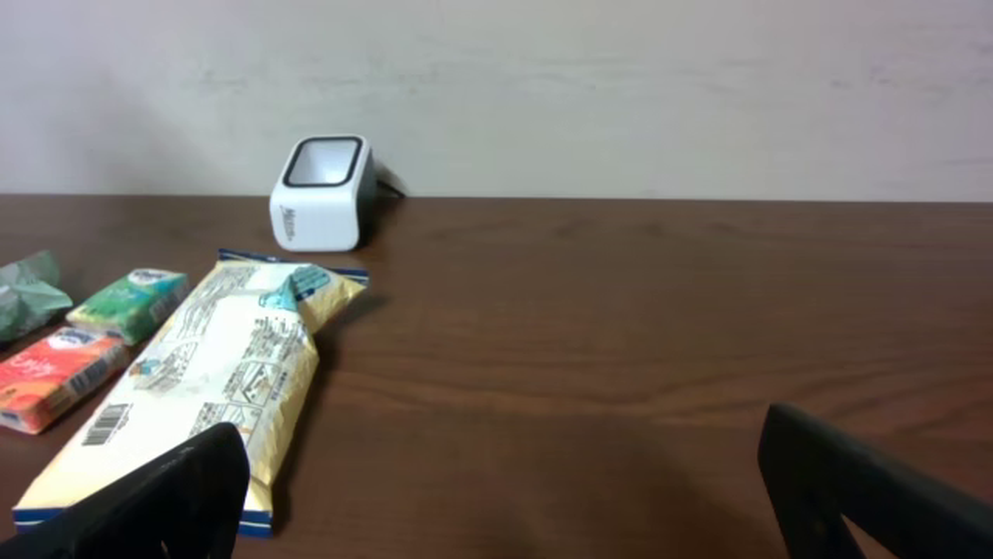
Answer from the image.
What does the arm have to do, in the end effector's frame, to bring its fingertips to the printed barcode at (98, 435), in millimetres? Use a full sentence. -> Go 217 mm to the left, 122 mm down and 140 mm forward.
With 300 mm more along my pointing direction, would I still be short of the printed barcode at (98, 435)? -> Nope.
